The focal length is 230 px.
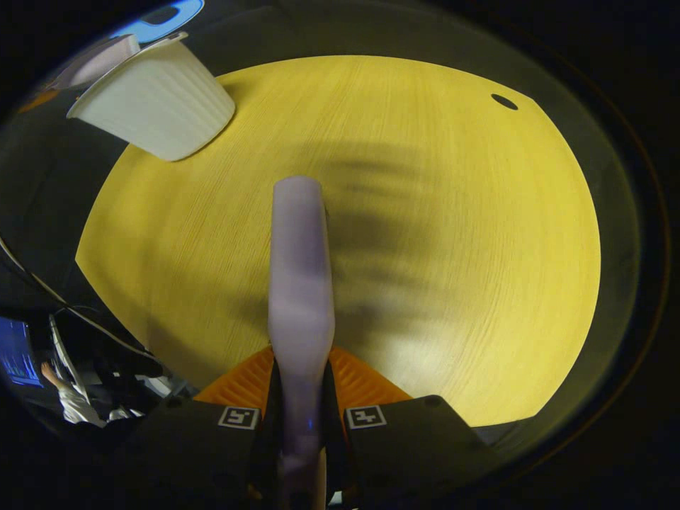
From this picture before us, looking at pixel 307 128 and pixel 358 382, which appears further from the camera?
pixel 307 128

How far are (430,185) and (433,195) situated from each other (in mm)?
12

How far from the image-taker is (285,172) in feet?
0.737

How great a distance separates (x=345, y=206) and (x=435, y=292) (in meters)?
0.120

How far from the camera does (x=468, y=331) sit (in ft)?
0.553

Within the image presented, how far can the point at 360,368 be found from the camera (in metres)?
0.108

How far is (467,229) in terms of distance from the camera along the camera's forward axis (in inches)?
7.45

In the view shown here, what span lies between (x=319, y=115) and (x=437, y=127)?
0.150 metres

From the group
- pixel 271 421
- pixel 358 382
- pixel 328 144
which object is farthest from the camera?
pixel 328 144

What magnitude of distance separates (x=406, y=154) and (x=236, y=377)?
0.258 meters

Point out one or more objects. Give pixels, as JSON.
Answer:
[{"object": "broom", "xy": [301, 283]}]

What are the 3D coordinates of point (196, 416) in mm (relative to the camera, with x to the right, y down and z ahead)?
(-49, 69, 50)

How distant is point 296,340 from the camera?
9.8cm

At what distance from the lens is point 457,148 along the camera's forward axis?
21.0cm

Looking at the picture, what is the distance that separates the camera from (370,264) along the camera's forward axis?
0.194 meters

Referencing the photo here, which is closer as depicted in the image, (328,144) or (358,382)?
(358,382)

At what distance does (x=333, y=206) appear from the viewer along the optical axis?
0.686ft

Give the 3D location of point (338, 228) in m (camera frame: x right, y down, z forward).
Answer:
(-0.001, -0.027, 0.204)
